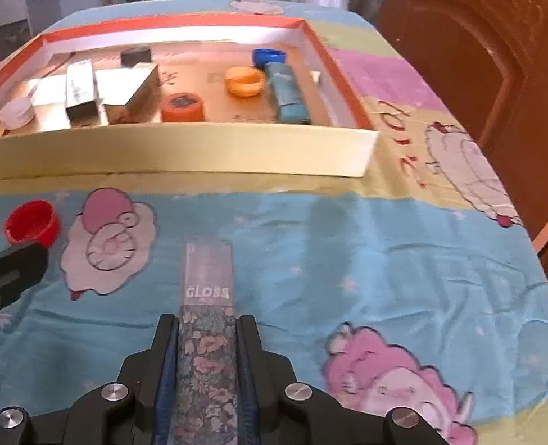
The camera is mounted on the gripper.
**How far off is the cartoon-print cloth at (385, 244) from whoever took this picture (centimetres)? Just the number.**
17.3

**Distance, the slim flowered box at (204, 357) to the cartoon-print cloth at (385, 244) (centimetres)? Just the number.**
11.0

**Out of the slim flowered box at (204, 357) and the spot at pixel (397, 107), which is closer in?**
slim flowered box at (204, 357)

